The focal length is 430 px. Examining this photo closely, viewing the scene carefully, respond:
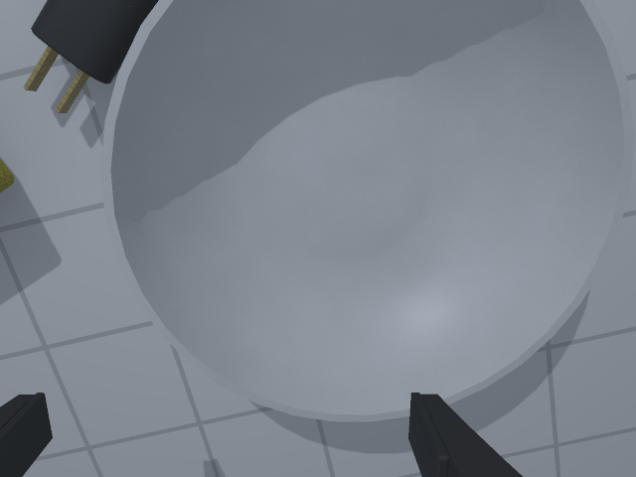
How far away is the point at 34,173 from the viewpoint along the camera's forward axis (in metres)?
0.165

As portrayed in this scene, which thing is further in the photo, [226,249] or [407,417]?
[407,417]

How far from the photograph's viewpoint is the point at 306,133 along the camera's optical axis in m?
0.168

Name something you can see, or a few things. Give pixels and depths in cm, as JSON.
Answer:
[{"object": "bowl", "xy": [365, 190], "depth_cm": 17.6}, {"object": "plug", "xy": [86, 39], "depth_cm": 13.8}]

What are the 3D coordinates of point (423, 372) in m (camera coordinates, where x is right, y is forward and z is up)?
(0.040, 0.168, -0.051)

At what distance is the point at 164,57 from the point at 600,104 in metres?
0.136

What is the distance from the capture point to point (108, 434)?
199 mm

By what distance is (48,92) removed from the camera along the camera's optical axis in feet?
0.517

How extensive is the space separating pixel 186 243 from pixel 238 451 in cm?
11.4

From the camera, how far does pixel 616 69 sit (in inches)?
5.28

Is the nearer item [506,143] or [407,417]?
[506,143]

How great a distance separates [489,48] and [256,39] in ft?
0.260

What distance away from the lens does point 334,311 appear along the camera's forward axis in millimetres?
182

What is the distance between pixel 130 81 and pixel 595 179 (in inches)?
5.94

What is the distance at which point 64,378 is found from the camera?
189 millimetres

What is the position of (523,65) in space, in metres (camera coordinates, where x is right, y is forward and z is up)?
(0.068, 0.151, 0.058)

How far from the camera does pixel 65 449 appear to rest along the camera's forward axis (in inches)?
7.83
